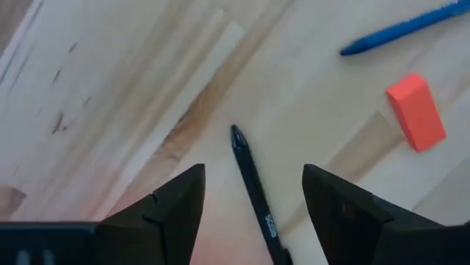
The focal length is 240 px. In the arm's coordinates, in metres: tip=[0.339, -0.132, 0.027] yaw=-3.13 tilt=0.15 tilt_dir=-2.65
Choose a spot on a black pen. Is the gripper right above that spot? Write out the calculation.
Black pen: at (252, 186)
Going straight down, the gripper lands at: (244, 148)
Error right in the picture ≈ 0.006 m
Error up in the picture ≈ -0.027 m
Picture right, in the arm's axes = (cos(yaw), sin(yaw)) = (cos(-3.13), sin(-3.13)) = (-1.000, -0.012)
Picture up, in the arm's axes = (-sin(yaw), cos(yaw)) = (0.012, -1.000)
Move = error right · picture right + error up · picture up = 0.006 · (-1.000, -0.012) + (-0.027) · (0.012, -1.000) = (-0.006, 0.027) m
Goal = tip + move = (0.339, -0.132) + (-0.006, 0.027) = (0.333, -0.105) m
Length of the move = √((-0.006)² + 0.027²) = 0.028 m
Lined up (within 0.02 m)? 0.028 ≥ 0.02, so no
